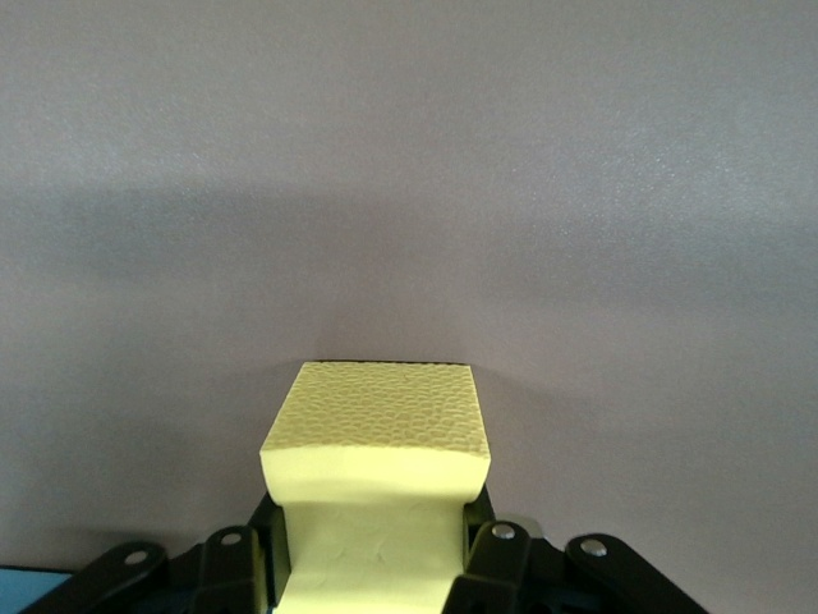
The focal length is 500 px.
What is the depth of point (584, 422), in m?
0.188
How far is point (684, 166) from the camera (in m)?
0.168
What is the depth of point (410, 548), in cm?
13.0
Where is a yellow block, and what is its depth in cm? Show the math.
Position in the image: (376, 447)
Endpoints: (267, 488), (481, 488)
Span in the image = 481 − 267 = 214 px
Actual span ≈ 5.6 cm
Depth = focal length × actual span ÷ span in the image = 500 × 5.6 ÷ 214 = 13.1 cm
